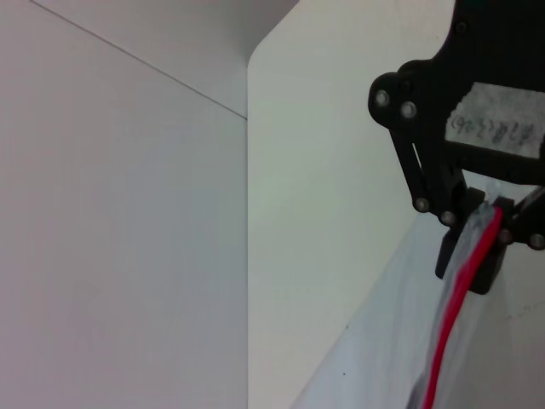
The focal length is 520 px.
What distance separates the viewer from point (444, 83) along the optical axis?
105 millimetres

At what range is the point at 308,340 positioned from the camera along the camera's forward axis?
396 mm

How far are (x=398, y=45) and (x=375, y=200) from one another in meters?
0.107

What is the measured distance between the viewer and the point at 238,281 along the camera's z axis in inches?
19.29

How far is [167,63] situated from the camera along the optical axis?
0.486 m

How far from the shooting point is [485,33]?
0.097m

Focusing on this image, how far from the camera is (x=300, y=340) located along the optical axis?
0.406 metres

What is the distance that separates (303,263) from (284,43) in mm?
222

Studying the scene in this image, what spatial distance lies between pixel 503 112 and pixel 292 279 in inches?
13.31

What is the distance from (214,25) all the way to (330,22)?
14.6 cm

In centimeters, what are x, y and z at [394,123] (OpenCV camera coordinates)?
(2.8, -1.8, 11.4)

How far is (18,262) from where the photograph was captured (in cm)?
36.7

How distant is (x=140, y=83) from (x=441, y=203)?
39.5 cm

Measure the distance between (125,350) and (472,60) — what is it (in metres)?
0.365

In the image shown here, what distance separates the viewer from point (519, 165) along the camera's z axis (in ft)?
0.332

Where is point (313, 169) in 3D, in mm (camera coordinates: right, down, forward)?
(39, -30, 425)

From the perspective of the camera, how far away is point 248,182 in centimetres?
52.7

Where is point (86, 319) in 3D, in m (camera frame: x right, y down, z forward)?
(-0.134, 0.084, 0.389)
